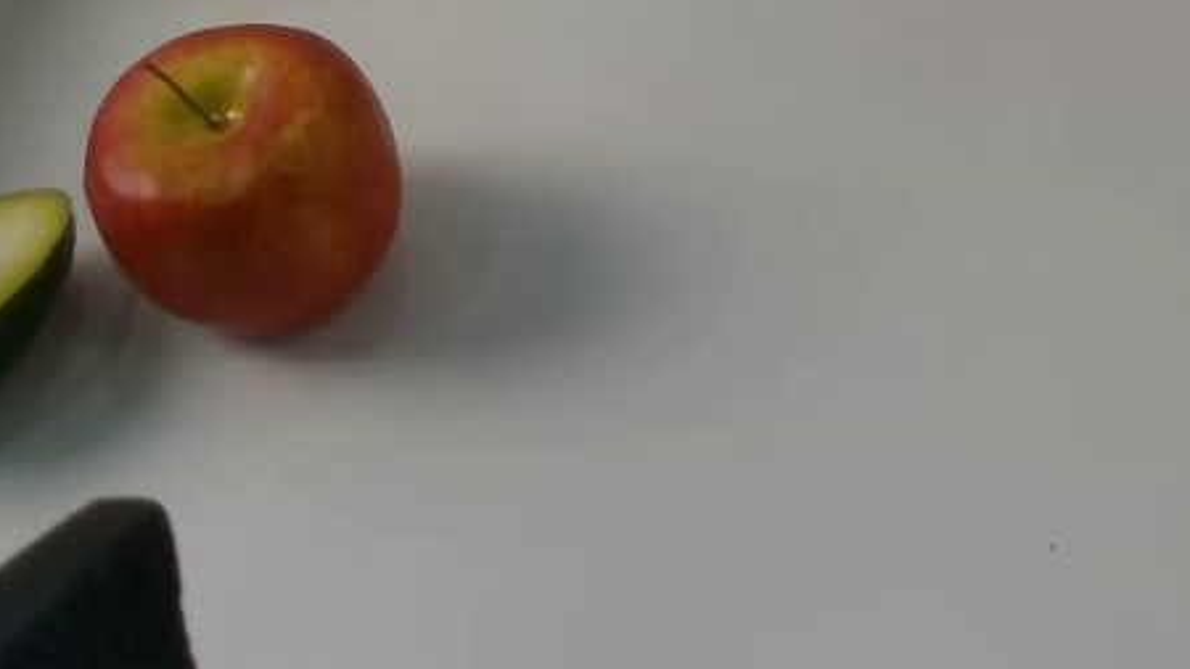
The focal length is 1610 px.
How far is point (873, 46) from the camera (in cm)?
50.6
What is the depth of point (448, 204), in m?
0.469
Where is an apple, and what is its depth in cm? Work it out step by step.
Location: (247, 183)
Edge pixels: (175, 39), (317, 323)
Size in the image = sqrt((317 - 175)^2 + (323 - 39)^2) = 318 px
Real size: about 8.3 cm
Distance = focal length * real size / size in the image = 1610 * 8.3 / 318 = 42.0 cm
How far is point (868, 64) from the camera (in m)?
0.502
